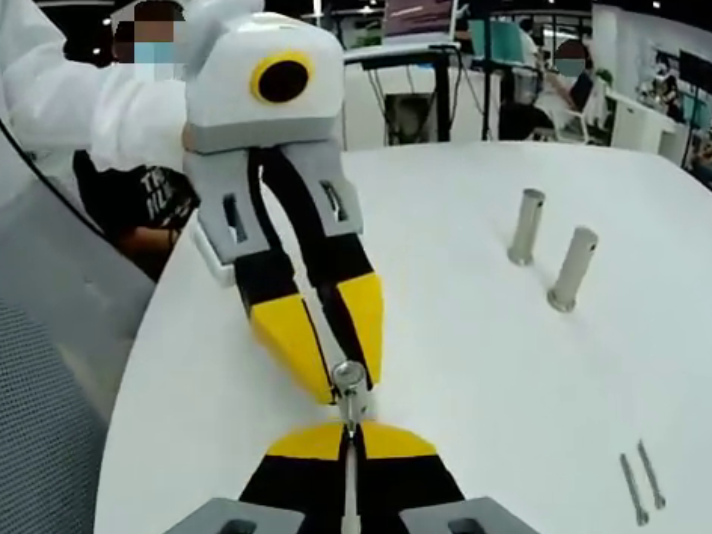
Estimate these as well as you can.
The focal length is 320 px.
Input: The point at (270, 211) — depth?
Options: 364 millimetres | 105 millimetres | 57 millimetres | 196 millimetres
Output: 364 millimetres
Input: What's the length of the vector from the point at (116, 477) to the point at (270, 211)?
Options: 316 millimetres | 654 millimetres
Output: 316 millimetres
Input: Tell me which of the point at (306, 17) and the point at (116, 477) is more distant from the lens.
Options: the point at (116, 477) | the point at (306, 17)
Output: the point at (306, 17)
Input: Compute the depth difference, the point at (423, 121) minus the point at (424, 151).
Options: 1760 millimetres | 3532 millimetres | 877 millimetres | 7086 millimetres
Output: 1760 millimetres
